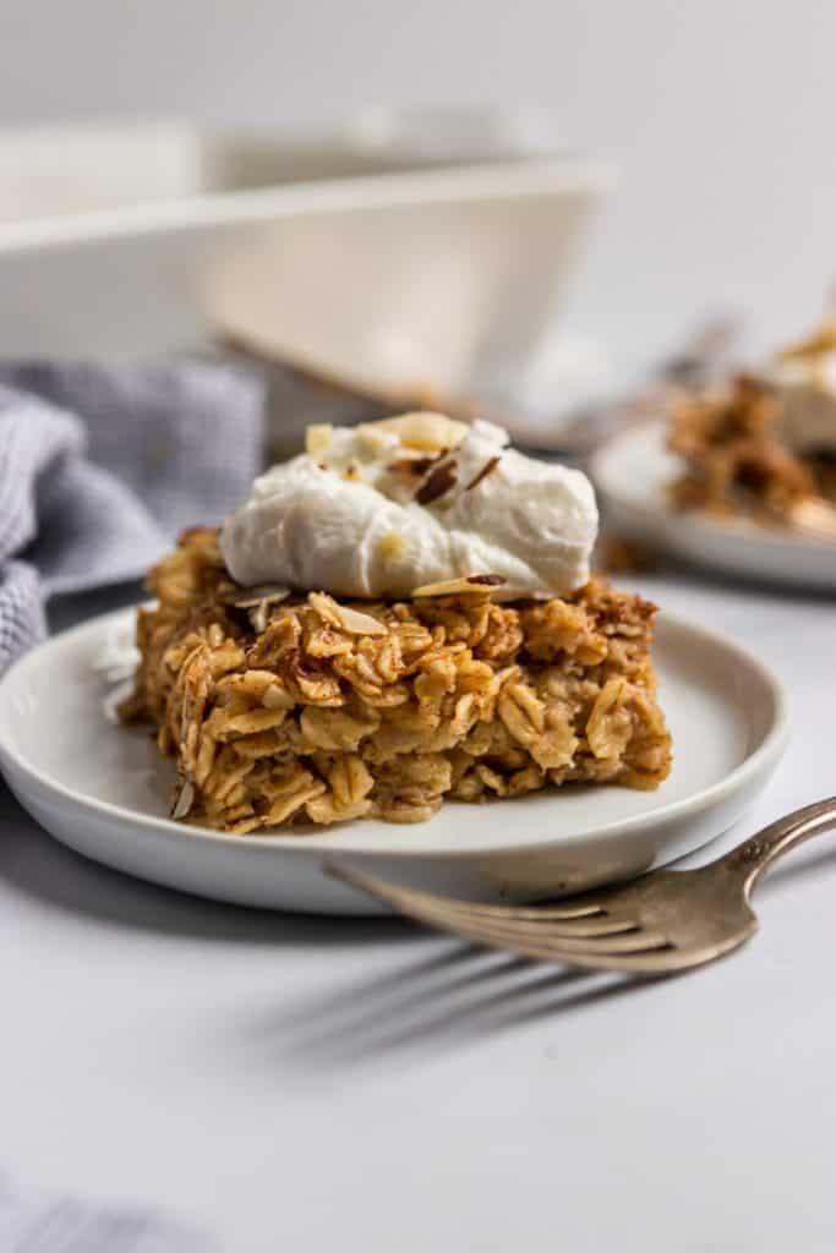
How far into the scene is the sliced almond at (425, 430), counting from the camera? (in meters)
Depth: 0.501 meters.

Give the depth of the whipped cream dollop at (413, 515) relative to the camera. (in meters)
Close to 0.474 meters.

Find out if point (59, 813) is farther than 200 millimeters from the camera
yes

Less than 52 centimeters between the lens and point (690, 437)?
no

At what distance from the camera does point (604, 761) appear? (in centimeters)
About 46.2 centimeters from the camera.

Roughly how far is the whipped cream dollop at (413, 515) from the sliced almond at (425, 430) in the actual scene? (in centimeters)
About 3.1 centimeters apart.

